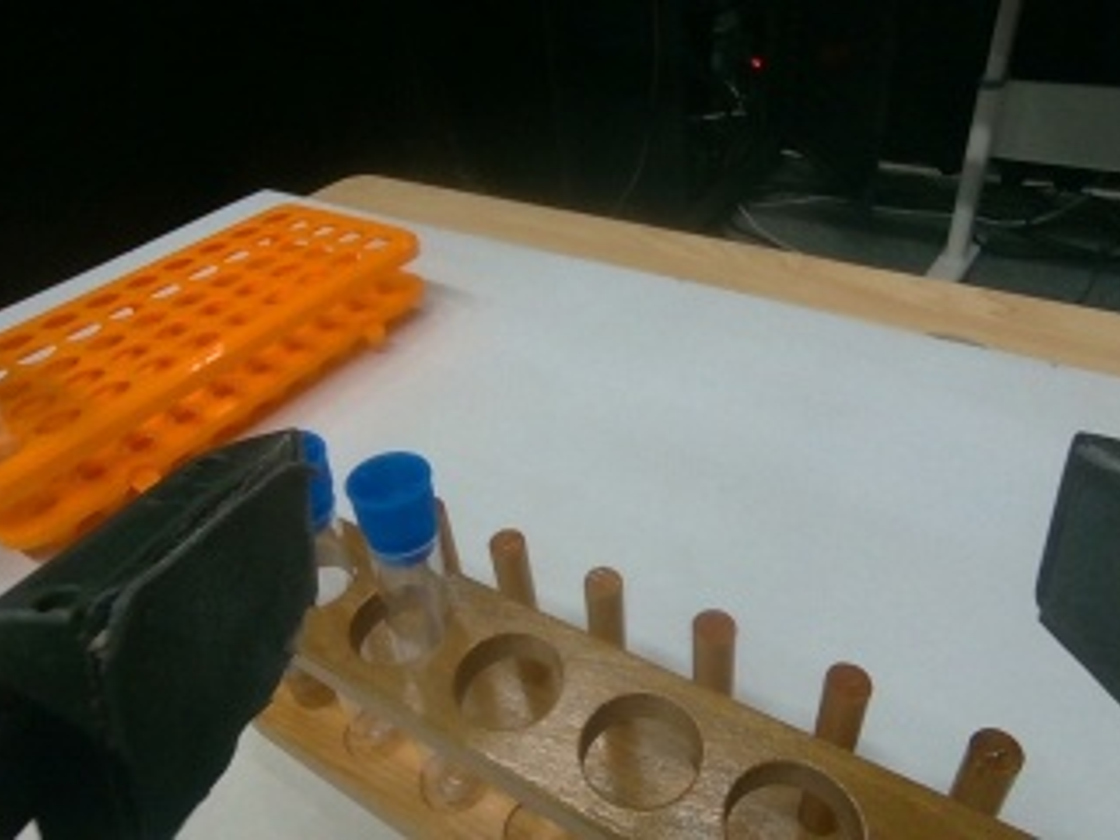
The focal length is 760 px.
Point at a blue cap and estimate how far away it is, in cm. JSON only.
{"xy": [390, 481], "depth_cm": 14.7}
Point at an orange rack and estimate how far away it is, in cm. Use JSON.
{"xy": [141, 372], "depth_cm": 33.9}
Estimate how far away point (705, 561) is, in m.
0.285
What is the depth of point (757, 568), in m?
0.280
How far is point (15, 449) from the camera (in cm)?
29.4
